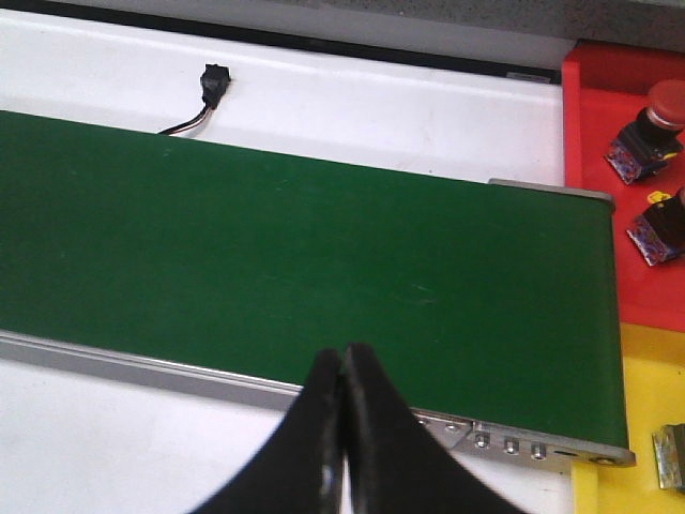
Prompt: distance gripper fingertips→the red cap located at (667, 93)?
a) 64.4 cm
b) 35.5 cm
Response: b) 35.5 cm

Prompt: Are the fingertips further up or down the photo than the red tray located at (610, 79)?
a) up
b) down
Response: b) down

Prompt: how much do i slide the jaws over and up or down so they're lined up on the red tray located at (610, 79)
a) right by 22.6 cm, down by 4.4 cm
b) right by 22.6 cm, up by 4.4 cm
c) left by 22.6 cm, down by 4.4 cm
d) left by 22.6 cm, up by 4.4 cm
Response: b) right by 22.6 cm, up by 4.4 cm

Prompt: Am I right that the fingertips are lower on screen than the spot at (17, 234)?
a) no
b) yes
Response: b) yes

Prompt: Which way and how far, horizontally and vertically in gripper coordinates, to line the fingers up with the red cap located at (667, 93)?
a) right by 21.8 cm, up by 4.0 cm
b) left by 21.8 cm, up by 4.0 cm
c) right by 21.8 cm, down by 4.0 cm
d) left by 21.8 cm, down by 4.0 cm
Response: a) right by 21.8 cm, up by 4.0 cm

